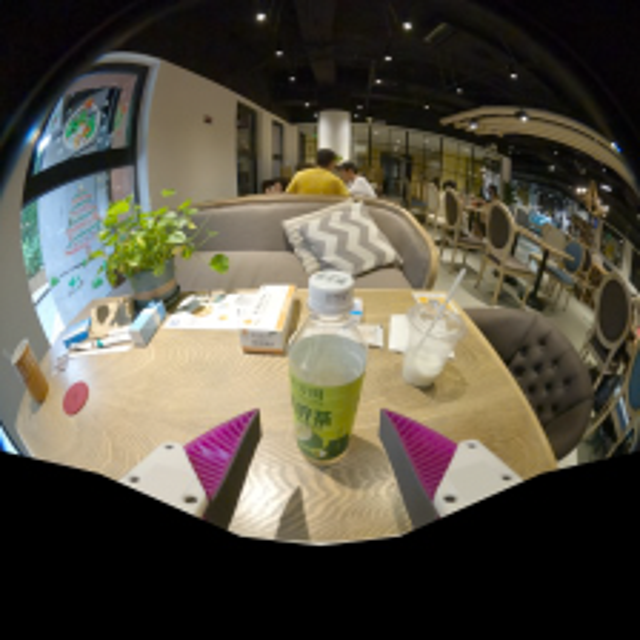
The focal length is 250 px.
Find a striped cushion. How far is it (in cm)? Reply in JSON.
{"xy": [344, 241], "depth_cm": 118.8}
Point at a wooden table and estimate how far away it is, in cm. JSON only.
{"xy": [172, 401], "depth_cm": 31.7}
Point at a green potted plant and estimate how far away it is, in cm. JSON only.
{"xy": [141, 247], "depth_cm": 40.7}
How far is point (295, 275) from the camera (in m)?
1.16
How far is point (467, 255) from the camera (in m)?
3.28
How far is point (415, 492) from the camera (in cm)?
7.4
